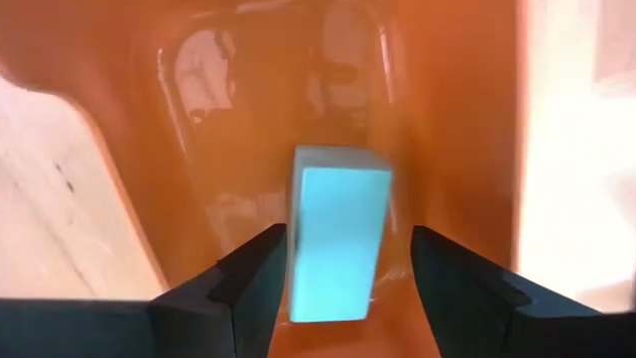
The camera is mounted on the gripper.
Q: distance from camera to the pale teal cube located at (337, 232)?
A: about 114 millimeters
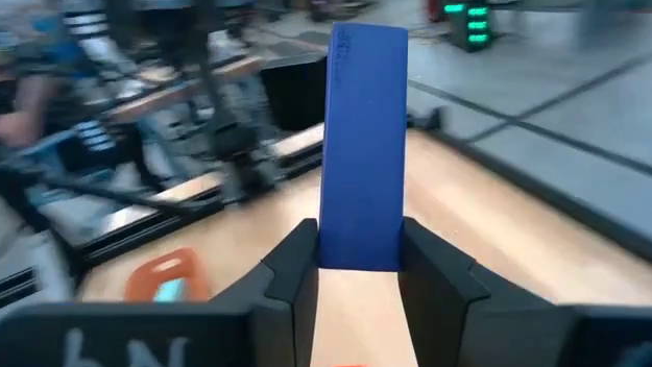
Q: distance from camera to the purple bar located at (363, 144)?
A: about 102 millimeters
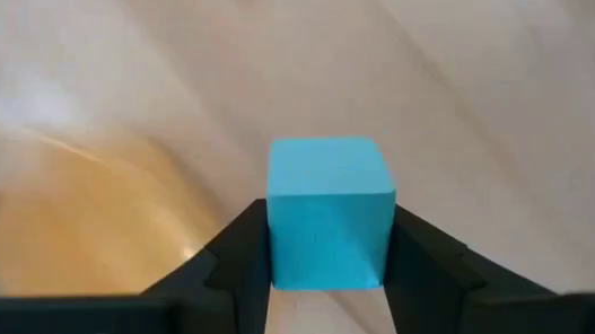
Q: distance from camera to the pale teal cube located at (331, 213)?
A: about 83 millimeters
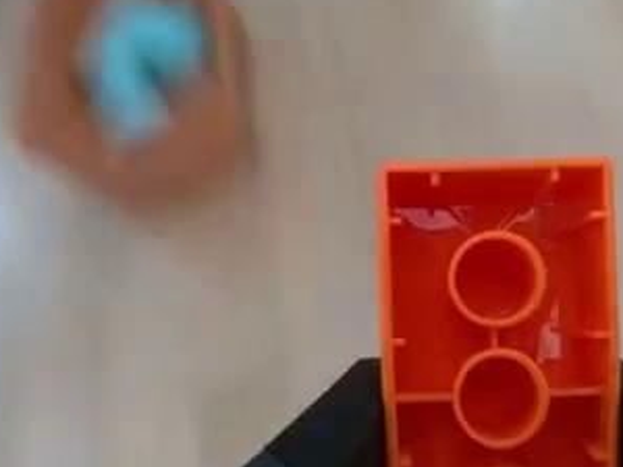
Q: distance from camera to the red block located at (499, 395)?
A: about 89 millimeters
